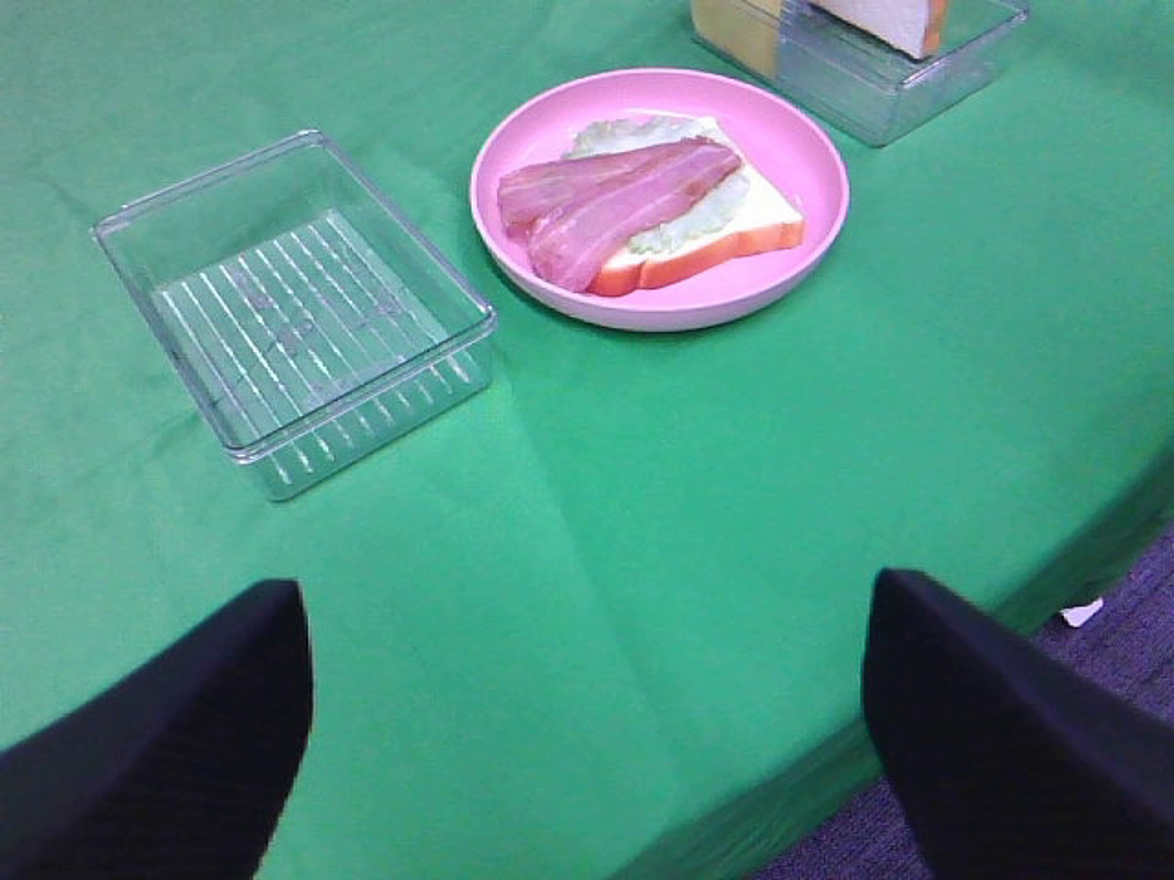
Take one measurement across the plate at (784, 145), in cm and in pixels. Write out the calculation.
Physical size ≈ 20.8 cm
Edge pixels: (470, 199), (848, 199)
Size in the image = 848 − 470 = 378 px
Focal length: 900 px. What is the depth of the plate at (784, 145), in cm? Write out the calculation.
Depth = focal length × physical size / size in the image = 900 × 20.8 / 378 = 49.5 cm
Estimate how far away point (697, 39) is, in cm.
65.1
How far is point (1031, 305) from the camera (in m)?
0.49
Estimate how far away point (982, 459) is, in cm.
42.6
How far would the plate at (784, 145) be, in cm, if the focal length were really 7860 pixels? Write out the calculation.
Depth = focal length × physical size / size in the image = 7860 × 20.8 / 378 = 432.5 cm
